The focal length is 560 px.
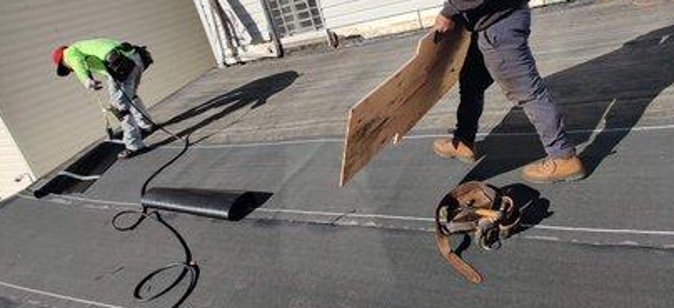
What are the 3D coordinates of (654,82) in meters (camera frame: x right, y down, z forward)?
(2.28, -0.51, 3.95)

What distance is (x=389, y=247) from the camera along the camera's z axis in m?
3.15

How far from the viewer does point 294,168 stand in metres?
4.57

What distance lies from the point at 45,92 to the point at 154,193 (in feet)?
21.1

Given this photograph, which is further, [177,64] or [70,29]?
[177,64]

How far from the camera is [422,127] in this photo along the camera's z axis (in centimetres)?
448

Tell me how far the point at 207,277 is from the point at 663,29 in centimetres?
435

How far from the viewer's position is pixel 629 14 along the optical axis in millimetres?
5572

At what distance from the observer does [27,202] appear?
6083 mm

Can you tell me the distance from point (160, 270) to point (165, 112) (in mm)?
4339

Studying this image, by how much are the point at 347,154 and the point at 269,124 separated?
298cm

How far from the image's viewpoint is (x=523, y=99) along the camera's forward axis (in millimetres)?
3127

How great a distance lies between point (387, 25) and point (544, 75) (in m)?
3.18

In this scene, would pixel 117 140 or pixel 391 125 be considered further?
pixel 117 140

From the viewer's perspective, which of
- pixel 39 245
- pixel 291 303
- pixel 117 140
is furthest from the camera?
pixel 117 140

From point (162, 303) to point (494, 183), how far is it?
2.10 m

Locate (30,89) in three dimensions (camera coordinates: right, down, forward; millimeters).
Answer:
(-5172, -1102, 9766)

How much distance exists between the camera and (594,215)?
282 cm

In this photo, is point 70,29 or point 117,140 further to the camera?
point 70,29

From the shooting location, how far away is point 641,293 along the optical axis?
7.41 feet

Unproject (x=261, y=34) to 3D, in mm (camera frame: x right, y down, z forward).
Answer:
(-1150, -1829, 8631)

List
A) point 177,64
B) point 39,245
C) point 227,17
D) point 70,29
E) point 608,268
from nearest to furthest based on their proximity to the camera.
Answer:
point 608,268 → point 39,245 → point 227,17 → point 70,29 → point 177,64

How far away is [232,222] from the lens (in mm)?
4073
